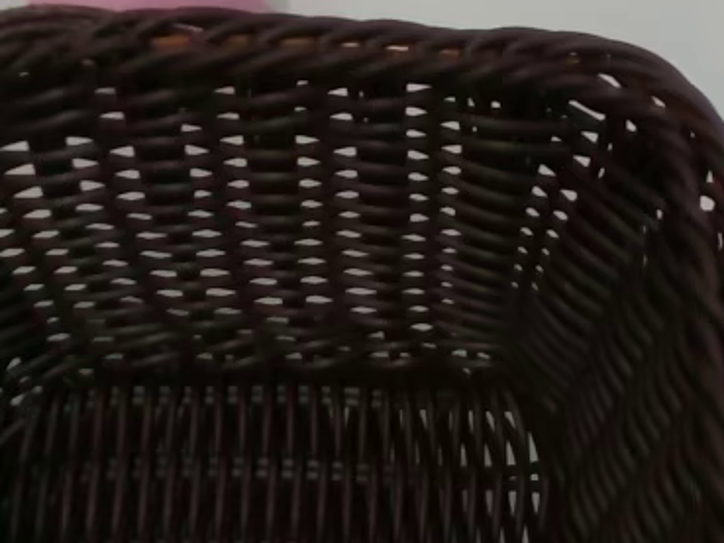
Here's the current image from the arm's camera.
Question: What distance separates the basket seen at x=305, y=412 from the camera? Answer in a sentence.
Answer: The basket seen at x=305, y=412 has a depth from the camera of 34.8 centimeters.

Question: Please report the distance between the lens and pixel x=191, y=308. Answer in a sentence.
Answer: The camera sees pixel x=191, y=308 at a depth of 33.4 centimeters.

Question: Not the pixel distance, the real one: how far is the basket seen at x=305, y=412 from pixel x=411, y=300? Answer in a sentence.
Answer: The segment joining the basket seen at x=305, y=412 and pixel x=411, y=300 has a length of 4.7 centimeters.

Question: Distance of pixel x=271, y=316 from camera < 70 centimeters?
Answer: yes

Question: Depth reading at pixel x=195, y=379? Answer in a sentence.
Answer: Pixel x=195, y=379 sits 35.1 centimeters from the camera.

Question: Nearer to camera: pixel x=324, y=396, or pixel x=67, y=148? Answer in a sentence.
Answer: Between pixel x=324, y=396 and pixel x=67, y=148, the one closer to the camera is pixel x=67, y=148.

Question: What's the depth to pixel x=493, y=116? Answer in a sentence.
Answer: Measured from the camera, pixel x=493, y=116 is 27.5 centimeters away.

